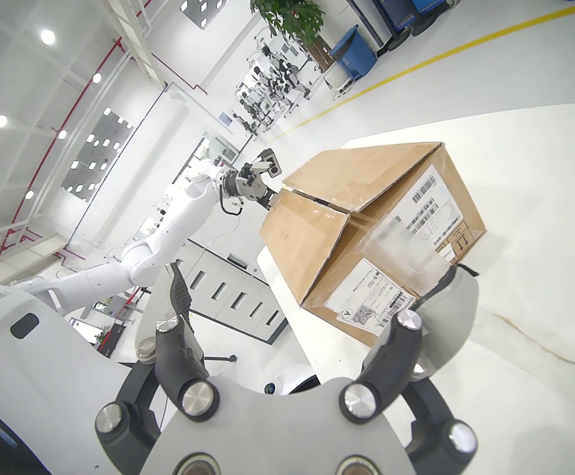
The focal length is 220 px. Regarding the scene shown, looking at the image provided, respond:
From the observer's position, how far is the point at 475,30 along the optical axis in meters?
1.521

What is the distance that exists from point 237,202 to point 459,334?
1.894 feet

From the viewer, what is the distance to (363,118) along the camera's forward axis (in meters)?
2.275

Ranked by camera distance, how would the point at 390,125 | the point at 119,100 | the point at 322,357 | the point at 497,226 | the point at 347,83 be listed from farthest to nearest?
the point at 119,100 → the point at 347,83 → the point at 390,125 → the point at 322,357 → the point at 497,226

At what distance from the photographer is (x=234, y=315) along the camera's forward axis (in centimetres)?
125.9

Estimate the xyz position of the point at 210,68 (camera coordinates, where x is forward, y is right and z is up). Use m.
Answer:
(4.560, -1.539, 3.781)

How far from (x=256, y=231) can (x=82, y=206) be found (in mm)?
5590

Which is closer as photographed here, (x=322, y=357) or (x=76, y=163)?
(x=322, y=357)

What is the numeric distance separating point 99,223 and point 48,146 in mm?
1762

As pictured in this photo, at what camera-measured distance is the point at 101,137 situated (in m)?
4.484

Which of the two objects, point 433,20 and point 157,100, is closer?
point 433,20

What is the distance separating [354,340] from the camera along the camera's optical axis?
374mm

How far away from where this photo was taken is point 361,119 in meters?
2.315

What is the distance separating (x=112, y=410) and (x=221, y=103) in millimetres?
5978

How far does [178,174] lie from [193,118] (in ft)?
4.426

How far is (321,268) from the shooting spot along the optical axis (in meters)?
0.256

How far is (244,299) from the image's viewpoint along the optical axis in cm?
125.8

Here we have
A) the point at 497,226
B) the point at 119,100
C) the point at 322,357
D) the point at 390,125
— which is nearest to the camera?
the point at 497,226

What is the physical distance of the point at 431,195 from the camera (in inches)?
10.00

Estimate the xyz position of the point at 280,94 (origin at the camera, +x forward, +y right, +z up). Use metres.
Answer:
(4.491, -0.010, 3.108)

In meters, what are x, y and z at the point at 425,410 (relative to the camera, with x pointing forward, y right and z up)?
(0.070, 0.049, -0.057)

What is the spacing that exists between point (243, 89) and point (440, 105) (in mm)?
4435
